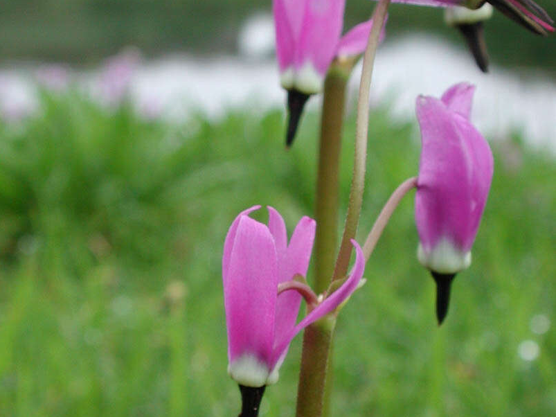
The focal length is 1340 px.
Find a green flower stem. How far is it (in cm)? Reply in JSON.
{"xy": [326, 258], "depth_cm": 18.6}
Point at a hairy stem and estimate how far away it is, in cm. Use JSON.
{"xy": [361, 136], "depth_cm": 14.6}
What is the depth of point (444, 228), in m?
0.162
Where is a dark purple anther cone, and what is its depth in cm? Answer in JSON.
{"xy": [248, 410], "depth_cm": 15.2}
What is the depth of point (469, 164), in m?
0.158
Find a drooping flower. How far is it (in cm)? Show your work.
Position in the image: (449, 185)
Opposite edges: (440, 321), (453, 86)
Span in pixels = √((453 − 440)² + (321 − 86)²) = 235 px
Physical span ≈ 2.8 cm
Distance = focal length × physical span ÷ span in pixels = 1340 × 2.8 ÷ 235 = 16.0 cm
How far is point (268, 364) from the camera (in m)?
0.150
